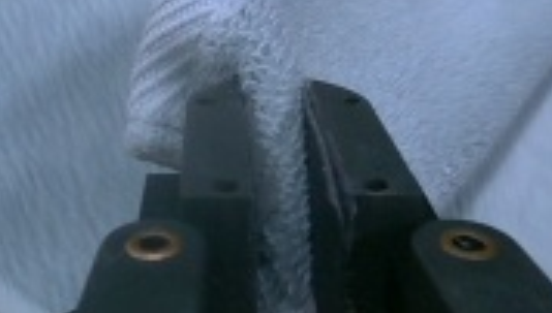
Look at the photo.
Query: Looking at this photo, would you say the spot at pixel column 494, row 150 is nearer to the camera than the spot at pixel column 79, row 100? Yes or no?
Result: No.
Query: Checking: how far is the spot at pixel column 184, row 246 from my camera right now (meters)?
Result: 0.069 meters.
Query: the depth at the spot at pixel column 85, row 227 (meters)?
Result: 0.165 meters.
Query: Which is at a greater distance from the camera, the spot at pixel column 463, row 175 or the spot at pixel column 392, row 187?
Result: The spot at pixel column 463, row 175.
Query: What is the depth value of the spot at pixel column 469, row 246 (meters)?
Result: 0.073 meters.
